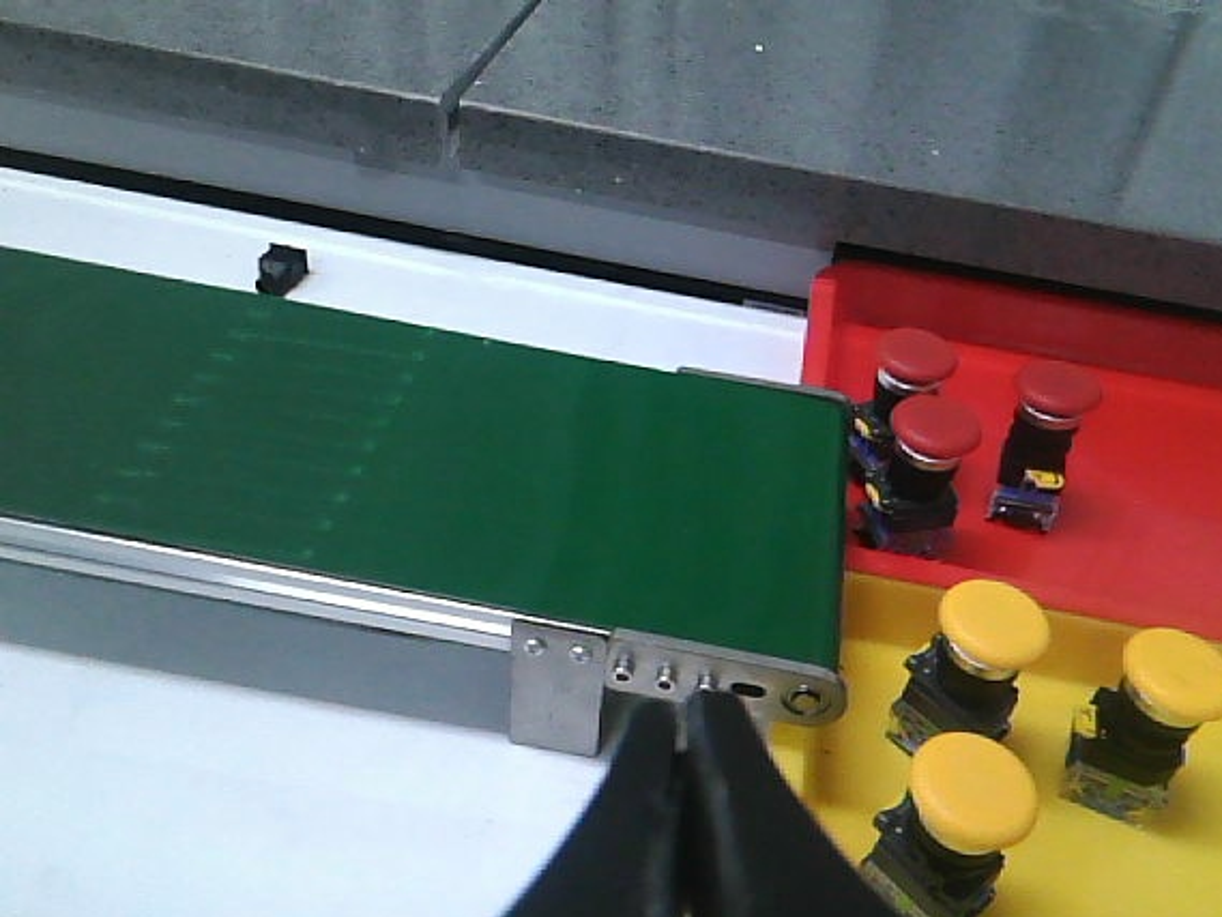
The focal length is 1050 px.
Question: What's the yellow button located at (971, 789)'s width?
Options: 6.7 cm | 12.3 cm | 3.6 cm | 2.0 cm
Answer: 3.6 cm

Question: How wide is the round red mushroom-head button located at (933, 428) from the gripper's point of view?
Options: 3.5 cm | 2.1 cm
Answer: 3.5 cm

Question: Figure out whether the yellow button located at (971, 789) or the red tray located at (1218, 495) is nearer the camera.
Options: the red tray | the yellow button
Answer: the yellow button

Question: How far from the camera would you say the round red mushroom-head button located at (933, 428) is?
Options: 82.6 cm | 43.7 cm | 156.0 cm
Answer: 43.7 cm

